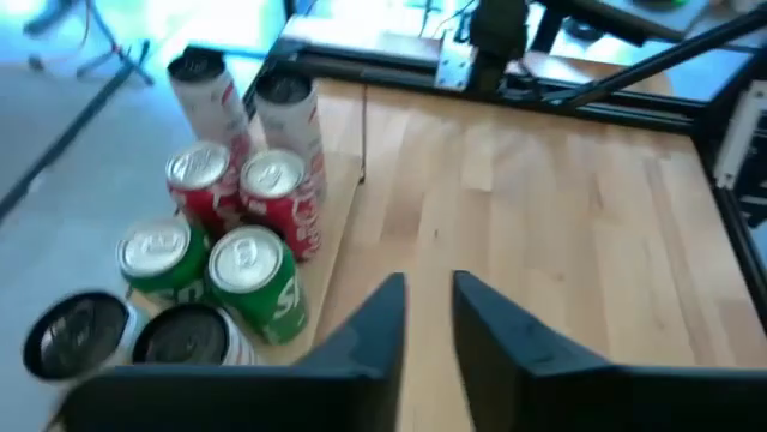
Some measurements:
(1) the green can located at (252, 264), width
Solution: The estimated width of the green can located at (252, 264) is 2.2 in.
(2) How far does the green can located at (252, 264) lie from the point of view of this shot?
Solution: From where the picture was taken, the green can located at (252, 264) is about 11.6 in away.
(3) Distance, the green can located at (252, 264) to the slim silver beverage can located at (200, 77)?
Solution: A straight line from the green can located at (252, 264) to the slim silver beverage can located at (200, 77) would be 7.8 in long.
